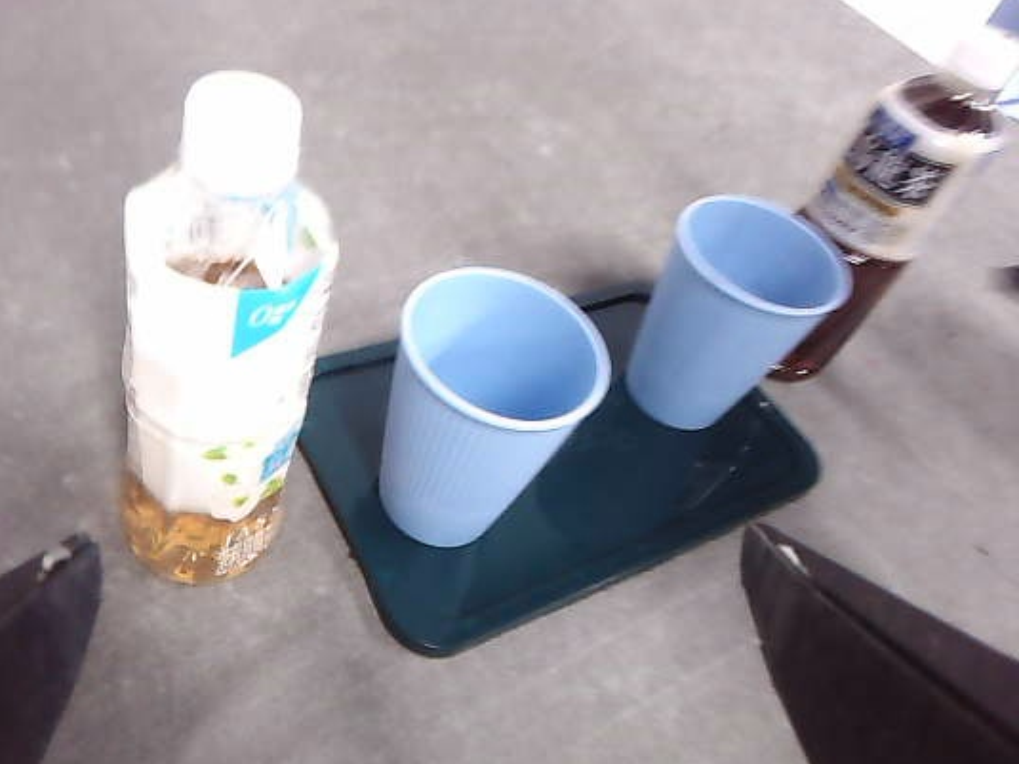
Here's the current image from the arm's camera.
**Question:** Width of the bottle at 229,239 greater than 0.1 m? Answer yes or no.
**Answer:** No.

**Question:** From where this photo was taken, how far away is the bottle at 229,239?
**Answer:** 0.247 m.

